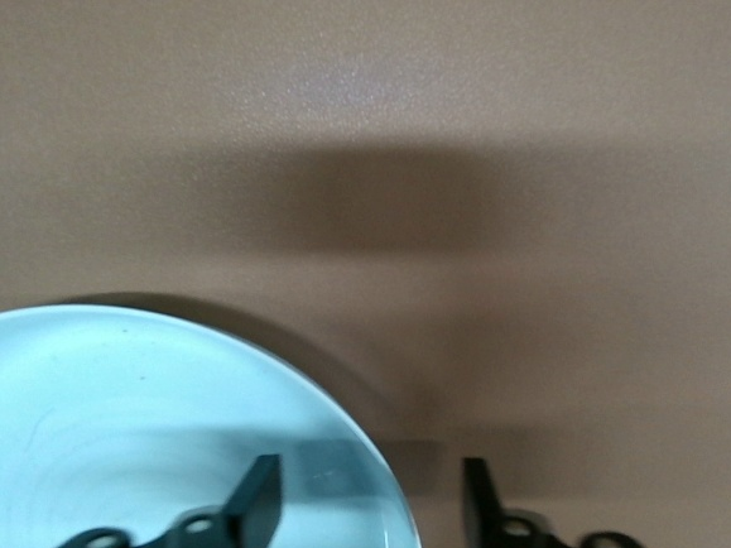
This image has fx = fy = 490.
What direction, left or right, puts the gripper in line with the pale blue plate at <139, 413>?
Left
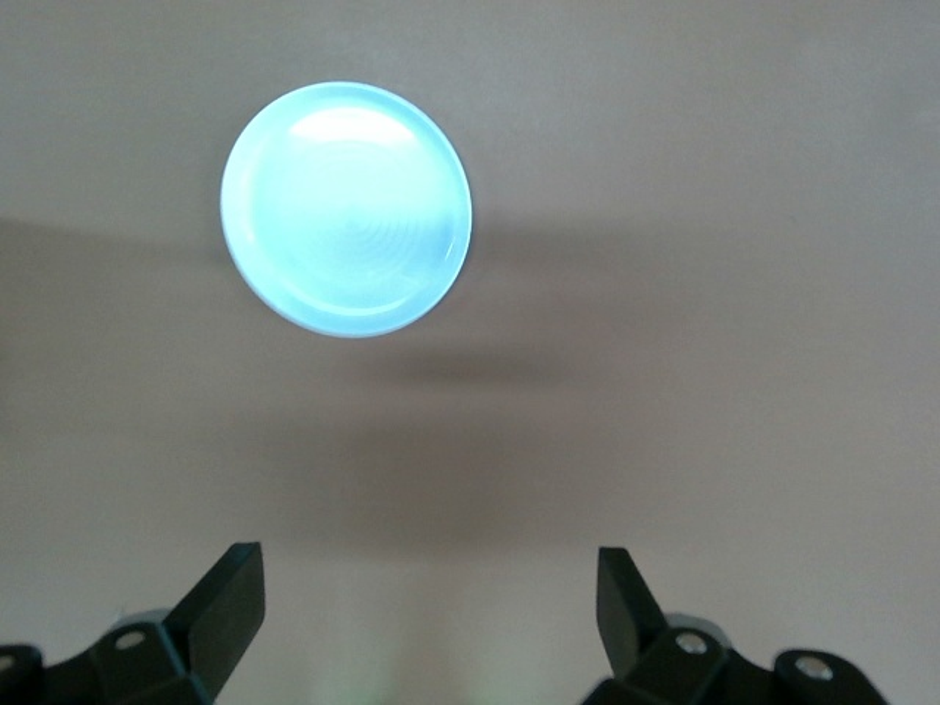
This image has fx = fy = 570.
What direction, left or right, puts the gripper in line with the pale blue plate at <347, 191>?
Left
